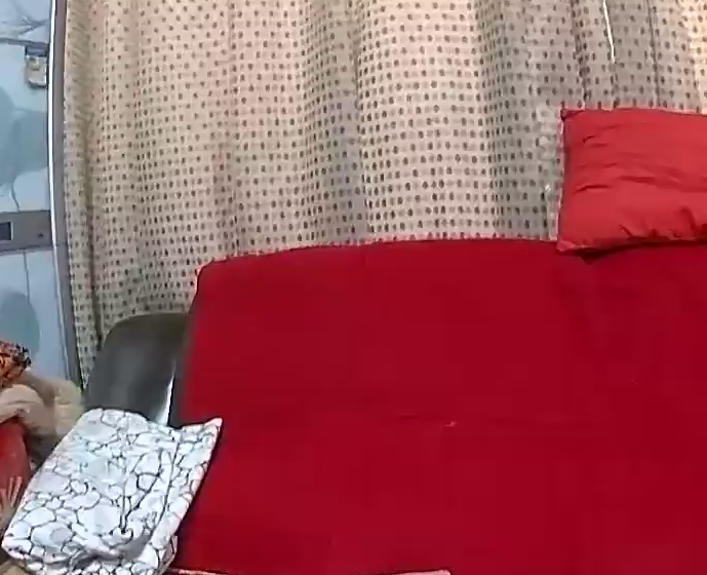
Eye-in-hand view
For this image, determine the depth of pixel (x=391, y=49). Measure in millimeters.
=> Pixel (x=391, y=49) has a depth from the camera of 1171 millimetres.
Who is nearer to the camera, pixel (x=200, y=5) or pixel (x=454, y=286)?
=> Between pixel (x=200, y=5) and pixel (x=454, y=286), the one that comes first in depth is pixel (x=454, y=286).
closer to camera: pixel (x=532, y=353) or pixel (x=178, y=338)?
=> In this photo, of pixel (x=532, y=353) and pixel (x=178, y=338), the one closer to the camera is pixel (x=532, y=353).
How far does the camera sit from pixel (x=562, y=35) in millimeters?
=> The z-distance from the camera to pixel (x=562, y=35) is 1117 millimetres.
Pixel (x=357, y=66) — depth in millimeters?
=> The depth at pixel (x=357, y=66) is 1199 millimetres.
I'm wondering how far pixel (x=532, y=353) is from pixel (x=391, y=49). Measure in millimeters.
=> The distance of pixel (x=391, y=49) from pixel (x=532, y=353) is about 667 millimetres.
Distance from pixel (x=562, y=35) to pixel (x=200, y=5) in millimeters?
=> Pixel (x=562, y=35) lies at a distance from pixel (x=200, y=5) of about 747 millimetres.
